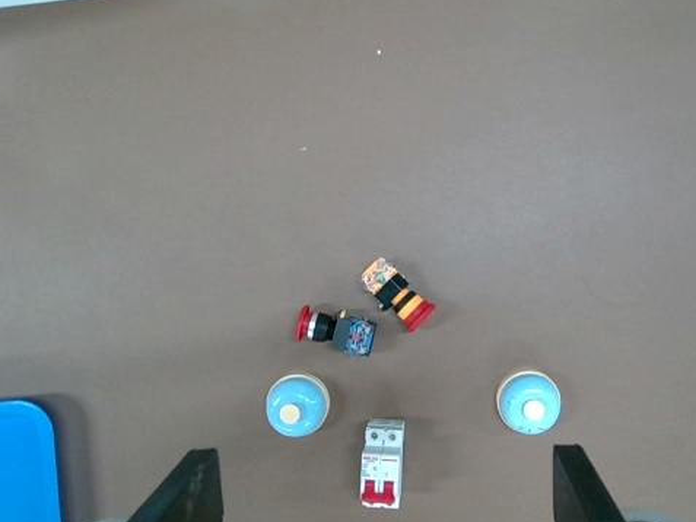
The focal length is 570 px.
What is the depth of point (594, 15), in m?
0.584
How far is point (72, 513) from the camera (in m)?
0.595
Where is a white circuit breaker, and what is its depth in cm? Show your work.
Location: (383, 454)
Edge pixels: (379, 508), (384, 419)
Span in pixels = √((384 - 379)² + (508 - 419)²) = 89 px
Real span ≈ 8.2 cm
Depth = focal length × real span / span in pixels = 570 × 8.2 / 89 = 52.5 cm
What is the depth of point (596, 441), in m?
0.579
